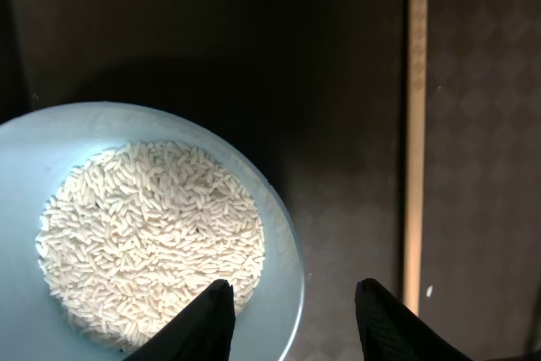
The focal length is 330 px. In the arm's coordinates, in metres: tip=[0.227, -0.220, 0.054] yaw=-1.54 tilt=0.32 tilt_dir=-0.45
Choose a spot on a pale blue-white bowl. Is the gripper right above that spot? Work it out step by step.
Pale blue-white bowl: at (23, 156)
Where the gripper would land: (274, 244)
Gap right in the image ≈ -0.089 m
Gap up in the image ≈ 0.038 m
Image right, in the arm's axes = (cos(yaw), sin(yaw)) = (cos(-1.54), sin(-1.54)) = (0.031, -1.000)
Image up, in the arm's axes = (-sin(yaw), cos(yaw)) = (1.000, 0.031)
Move = gap right * image right + gap up * image up = -0.089 * (0.031, -1.000) + 0.038 * (1.000, 0.031) = (0.035, 0.090) m
Goal = tip + move = (0.227, -0.220) + (0.035, 0.090) = (0.262, -0.130) m
Length of the move = sqrt(0.035^2 + 0.090^2) = 0.097 m
Lined up (within 0.02 m)? 0.097 >= 0.02, so no
